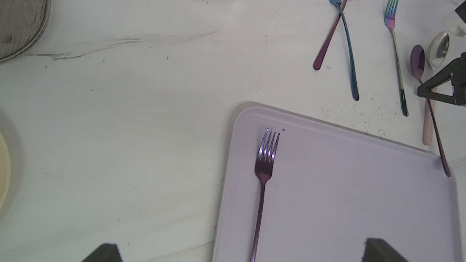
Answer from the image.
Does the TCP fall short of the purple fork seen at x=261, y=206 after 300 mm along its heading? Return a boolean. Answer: False
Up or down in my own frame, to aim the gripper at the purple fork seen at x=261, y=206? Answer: It's down in the gripper's frame.
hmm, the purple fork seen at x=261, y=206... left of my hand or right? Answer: Confirmed: right.
